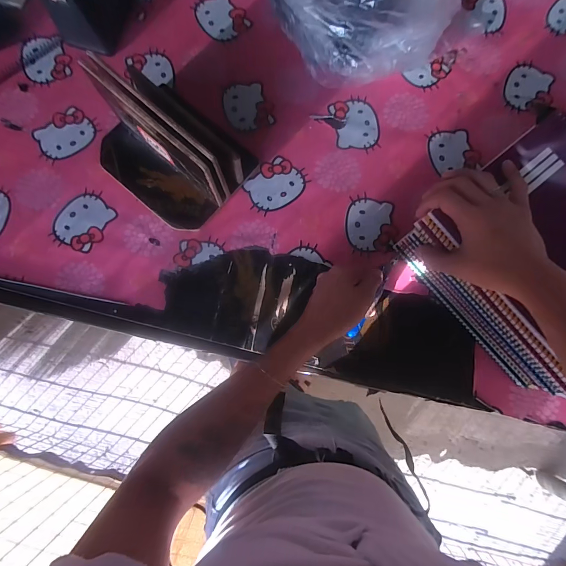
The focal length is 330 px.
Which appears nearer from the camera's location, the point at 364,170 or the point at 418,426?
the point at 364,170

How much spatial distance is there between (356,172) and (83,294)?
1.401ft

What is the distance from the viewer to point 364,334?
458 mm

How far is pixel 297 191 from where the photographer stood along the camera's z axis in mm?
486

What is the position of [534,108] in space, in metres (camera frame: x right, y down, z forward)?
(0.387, -0.269, 0.511)

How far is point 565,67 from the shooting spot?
525 mm

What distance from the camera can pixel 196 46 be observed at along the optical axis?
0.527m

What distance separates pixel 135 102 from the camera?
0.372 m

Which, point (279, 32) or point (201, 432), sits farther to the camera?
point (279, 32)

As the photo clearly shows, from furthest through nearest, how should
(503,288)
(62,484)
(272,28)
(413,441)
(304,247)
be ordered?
(413,441), (62,484), (272,28), (304,247), (503,288)

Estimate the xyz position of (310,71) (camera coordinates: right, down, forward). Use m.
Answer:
(0.043, -0.325, 0.509)

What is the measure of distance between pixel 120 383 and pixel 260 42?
4.204 ft

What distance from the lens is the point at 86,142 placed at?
0.497 m

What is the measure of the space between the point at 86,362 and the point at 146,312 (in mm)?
1103

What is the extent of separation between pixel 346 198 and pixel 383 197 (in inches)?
2.20

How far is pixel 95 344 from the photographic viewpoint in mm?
1346

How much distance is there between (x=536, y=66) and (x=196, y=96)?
21.28 inches

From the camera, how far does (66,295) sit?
18.13 inches

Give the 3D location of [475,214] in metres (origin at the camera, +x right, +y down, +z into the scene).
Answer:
(0.194, -0.069, 0.333)

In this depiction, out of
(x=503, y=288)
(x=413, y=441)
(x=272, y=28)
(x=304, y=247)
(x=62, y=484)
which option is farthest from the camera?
(x=413, y=441)

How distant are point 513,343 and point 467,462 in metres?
1.194

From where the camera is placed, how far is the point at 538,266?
30.9 cm

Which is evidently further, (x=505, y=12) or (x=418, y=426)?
(x=418, y=426)
